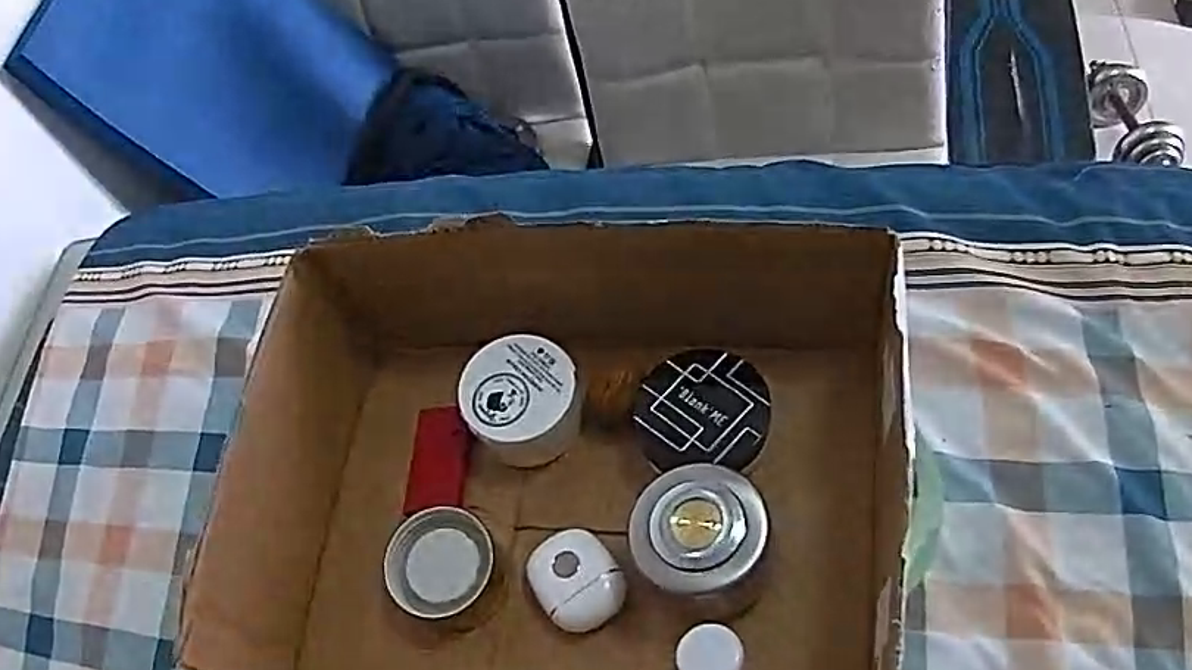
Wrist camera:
(1) which direction does the cardboard box near (x=252, y=479) need to be dragged to reach the black round tin near (x=704, y=408), right or left?
Solution: right
(2) Does the white jar need to move down or up in the image so that it reaches the grey-lidded tin near (x=439, y=570)?
Solution: down
(3) To land on the white egg-shaped case near (x=576, y=577), should the black round tin near (x=704, y=408) move up or down on screen?
Solution: down
(4) Hey, can you tell me if the white jar is wider than 12 cm?
Solution: nope
